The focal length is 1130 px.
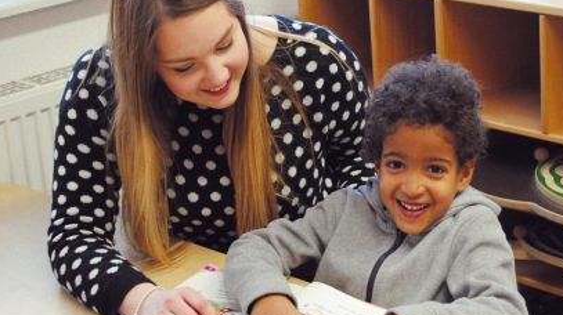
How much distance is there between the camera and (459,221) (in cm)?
156

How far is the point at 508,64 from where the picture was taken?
237 centimetres

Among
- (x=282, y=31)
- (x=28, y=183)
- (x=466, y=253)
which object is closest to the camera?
(x=466, y=253)

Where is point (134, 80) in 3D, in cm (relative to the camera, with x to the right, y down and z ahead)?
(-21, -11, 161)

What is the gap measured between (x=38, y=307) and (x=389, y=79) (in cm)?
60

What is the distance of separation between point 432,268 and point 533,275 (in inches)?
31.1

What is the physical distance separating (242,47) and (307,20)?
37.1 inches

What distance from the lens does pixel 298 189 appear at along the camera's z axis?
1831 mm

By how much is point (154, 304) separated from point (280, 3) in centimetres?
134

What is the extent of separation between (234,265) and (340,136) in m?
0.37

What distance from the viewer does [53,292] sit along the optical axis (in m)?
1.69

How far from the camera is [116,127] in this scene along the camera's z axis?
65.8 inches

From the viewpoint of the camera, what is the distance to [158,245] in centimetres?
172

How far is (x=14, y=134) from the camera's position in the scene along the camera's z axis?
2.19 m

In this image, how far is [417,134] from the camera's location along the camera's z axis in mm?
1538

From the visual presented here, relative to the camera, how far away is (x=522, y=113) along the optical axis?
7.31 ft

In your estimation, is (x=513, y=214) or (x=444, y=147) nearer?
(x=444, y=147)

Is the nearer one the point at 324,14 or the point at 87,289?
the point at 87,289

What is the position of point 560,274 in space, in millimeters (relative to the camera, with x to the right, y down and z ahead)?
(567, 237, 2277)

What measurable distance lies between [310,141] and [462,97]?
0.35 m

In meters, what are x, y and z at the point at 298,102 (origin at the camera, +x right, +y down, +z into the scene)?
(0.03, -0.09, 1.80)

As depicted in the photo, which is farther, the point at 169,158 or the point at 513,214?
the point at 513,214

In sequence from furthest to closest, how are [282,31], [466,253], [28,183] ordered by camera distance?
1. [28,183]
2. [282,31]
3. [466,253]
